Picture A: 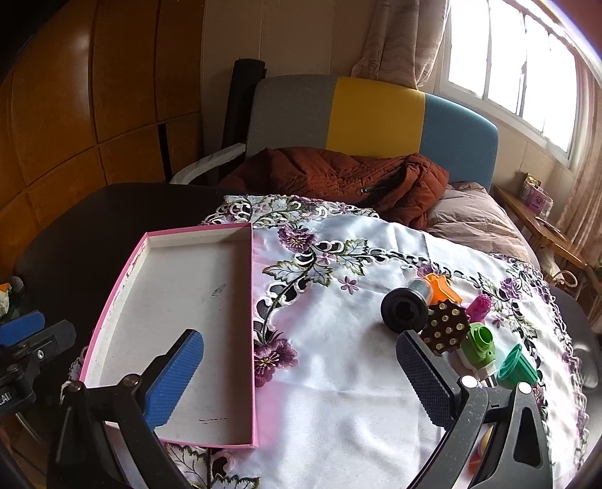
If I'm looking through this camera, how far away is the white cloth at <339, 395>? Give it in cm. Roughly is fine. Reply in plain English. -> Seen from the camera, the white cloth at <339, 395> lies at a depth of 19 cm.
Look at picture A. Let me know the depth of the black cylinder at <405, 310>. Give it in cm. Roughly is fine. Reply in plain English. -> In camera coordinates, the black cylinder at <405, 310> has a depth of 24 cm.
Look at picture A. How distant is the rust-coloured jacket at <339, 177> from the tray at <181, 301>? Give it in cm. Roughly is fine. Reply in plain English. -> A string stretched from the tray at <181, 301> to the rust-coloured jacket at <339, 177> would measure 60 cm.
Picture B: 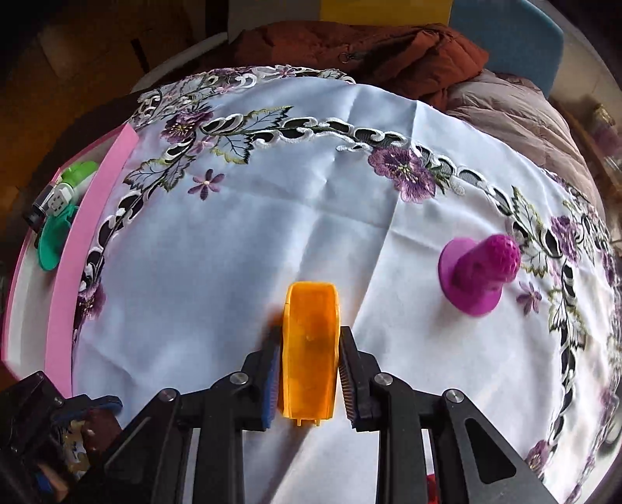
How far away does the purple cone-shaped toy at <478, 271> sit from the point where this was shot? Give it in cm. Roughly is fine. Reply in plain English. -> By my estimate, the purple cone-shaped toy at <478, 271> is 11 cm from the camera.
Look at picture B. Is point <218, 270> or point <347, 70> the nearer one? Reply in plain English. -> Checking point <218, 270> against point <347, 70>, the one with less depth is point <218, 270>.
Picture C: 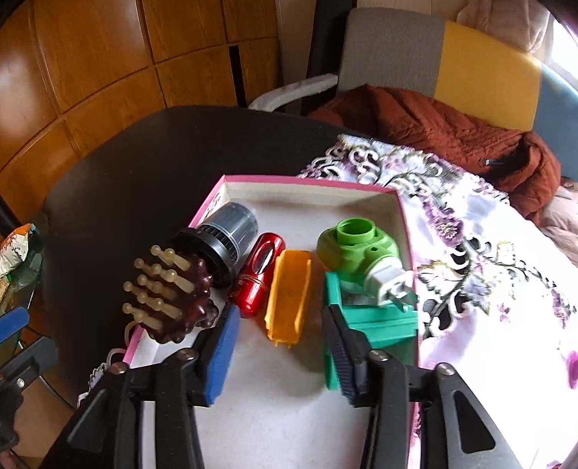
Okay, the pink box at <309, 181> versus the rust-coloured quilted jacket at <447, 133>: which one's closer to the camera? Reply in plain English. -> Measured from the camera, the closer of the pink box at <309, 181> and the rust-coloured quilted jacket at <447, 133> is the pink box.
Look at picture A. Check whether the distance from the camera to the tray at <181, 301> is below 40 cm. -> Yes.
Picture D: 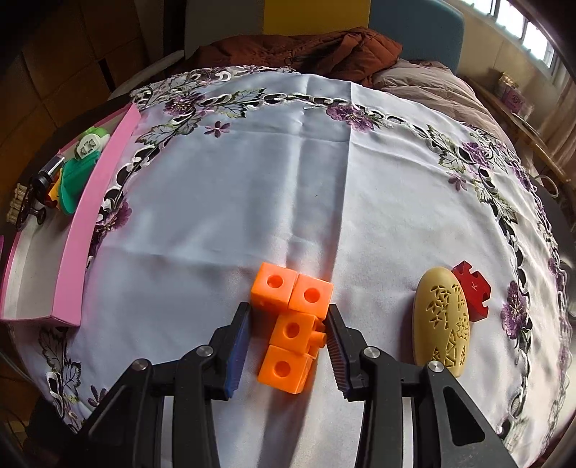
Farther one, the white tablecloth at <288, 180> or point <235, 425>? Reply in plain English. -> Checking the white tablecloth at <288, 180> against point <235, 425>, the farther from the camera turns out to be the white tablecloth at <288, 180>.
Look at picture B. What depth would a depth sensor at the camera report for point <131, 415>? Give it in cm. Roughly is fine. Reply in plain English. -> In camera coordinates, point <131, 415> has a depth of 10 cm.
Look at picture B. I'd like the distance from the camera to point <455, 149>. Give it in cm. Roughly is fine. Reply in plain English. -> Relative to the camera, point <455, 149> sits at a depth of 18 cm.
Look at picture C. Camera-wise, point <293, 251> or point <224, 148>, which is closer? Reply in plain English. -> In the depth comparison of point <293, 251> and point <224, 148>, the closer one is point <293, 251>.
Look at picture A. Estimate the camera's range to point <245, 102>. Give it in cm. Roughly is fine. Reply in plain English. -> Point <245, 102> lies at roughly 92 cm from the camera.
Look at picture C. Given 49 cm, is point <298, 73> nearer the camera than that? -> No.
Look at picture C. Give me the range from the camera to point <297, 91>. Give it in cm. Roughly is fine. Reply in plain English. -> Along the camera's viewing axis, point <297, 91> is 64 cm out.
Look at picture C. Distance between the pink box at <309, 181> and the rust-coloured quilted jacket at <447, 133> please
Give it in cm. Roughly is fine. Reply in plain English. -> A string stretched from the pink box at <309, 181> to the rust-coloured quilted jacket at <447, 133> would measure 48 cm.
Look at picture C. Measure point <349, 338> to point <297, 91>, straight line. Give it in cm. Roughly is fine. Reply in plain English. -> The Euclidean distance from point <349, 338> to point <297, 91> measures 74 cm.
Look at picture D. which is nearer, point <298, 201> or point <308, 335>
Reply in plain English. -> Out of point <298, 201> and point <308, 335>, closest to the camera is point <308, 335>.
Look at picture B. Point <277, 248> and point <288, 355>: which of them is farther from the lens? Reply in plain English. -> Comparing point <288, 355> and point <277, 248>, the more distant object is point <277, 248>.
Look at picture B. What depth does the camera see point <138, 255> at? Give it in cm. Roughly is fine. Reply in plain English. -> Point <138, 255> is at a depth of 14 cm.
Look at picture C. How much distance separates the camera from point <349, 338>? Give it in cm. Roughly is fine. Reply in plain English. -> Point <349, 338> sits 8 cm from the camera.
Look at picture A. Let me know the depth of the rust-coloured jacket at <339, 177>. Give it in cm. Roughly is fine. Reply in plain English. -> The rust-coloured jacket at <339, 177> lies at roughly 69 cm from the camera.
